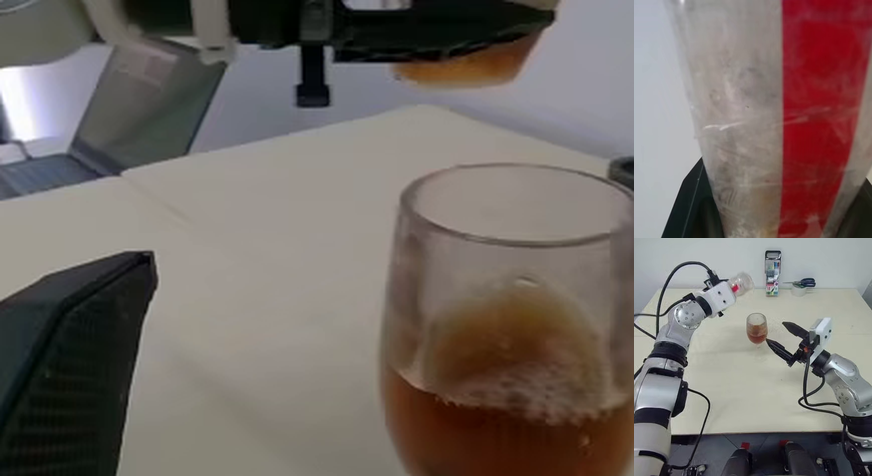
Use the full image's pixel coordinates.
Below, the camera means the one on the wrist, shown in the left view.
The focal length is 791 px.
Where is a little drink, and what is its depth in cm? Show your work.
Position in the image: (452, 67)
Opposite edges: (409, 83), (529, 57)
Apparent span = sqrt((529 - 409)^2 + (83 - 57)^2) = 123 px
Actual span: about 4.0 cm
Depth = focal length * actual span / apparent span = 791 * 4.0 / 123 = 25.7 cm
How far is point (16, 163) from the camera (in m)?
0.96
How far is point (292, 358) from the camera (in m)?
0.42
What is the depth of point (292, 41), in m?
0.25
